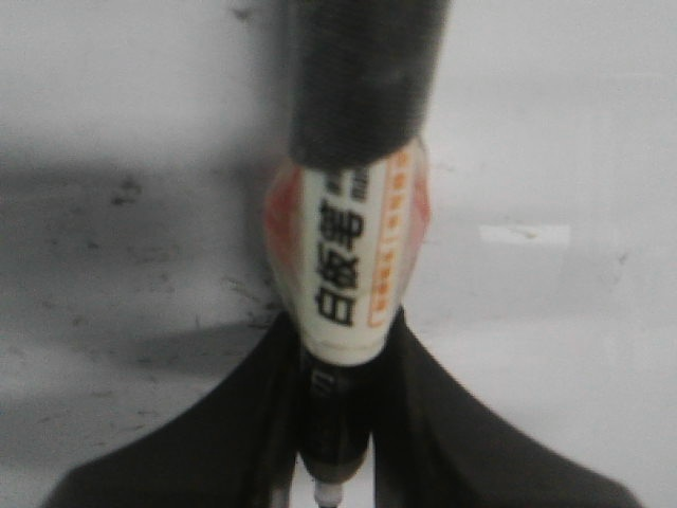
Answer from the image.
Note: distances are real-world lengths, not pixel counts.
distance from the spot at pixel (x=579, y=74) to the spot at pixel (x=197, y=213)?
0.074 metres

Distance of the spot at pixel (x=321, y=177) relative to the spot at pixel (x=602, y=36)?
0.051 metres

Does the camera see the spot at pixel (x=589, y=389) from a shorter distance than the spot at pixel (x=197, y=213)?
No

